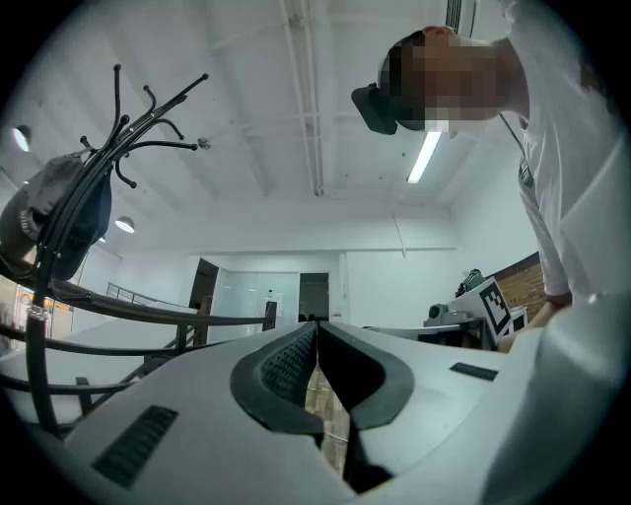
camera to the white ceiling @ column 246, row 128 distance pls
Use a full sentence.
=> From where the picture was taken, the white ceiling @ column 246, row 128 is about 6.8 ft away.
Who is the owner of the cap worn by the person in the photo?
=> The photo cannot show that.
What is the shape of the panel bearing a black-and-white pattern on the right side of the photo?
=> The panel is roughly square.
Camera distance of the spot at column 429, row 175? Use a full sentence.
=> From the look of it, the spot at column 429, row 175 is 8.3 ft from the camera.
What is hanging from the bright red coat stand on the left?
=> The coat stand is black rather than red, and dark and grey items that look like caps or bags hang from it.
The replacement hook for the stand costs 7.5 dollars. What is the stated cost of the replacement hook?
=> The replacement hook costs 7.5 dollars.
